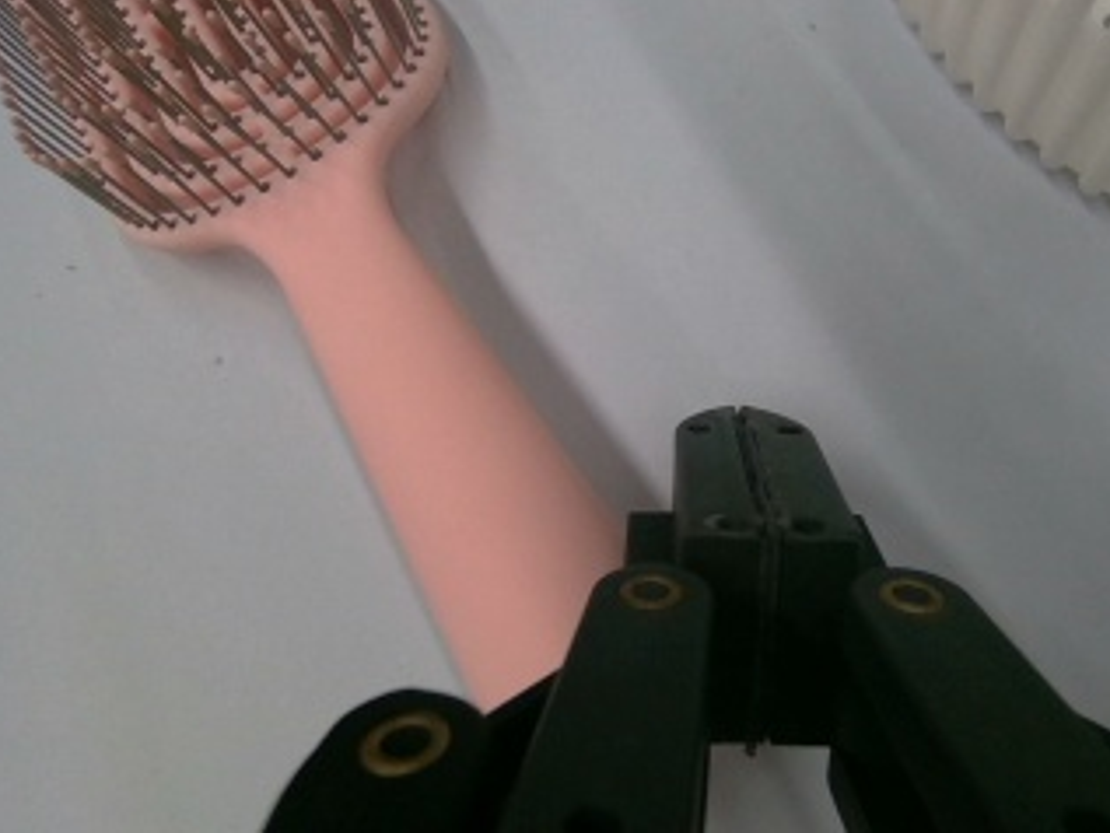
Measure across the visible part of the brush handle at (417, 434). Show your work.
True span ≈ 2.3 cm
Edges: (364, 461), (514, 386)
Span in pixels = √((514 - 364)² + (461 - 386)²) = 168 px
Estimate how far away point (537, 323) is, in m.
0.13
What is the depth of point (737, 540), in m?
0.07
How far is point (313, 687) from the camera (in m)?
0.12
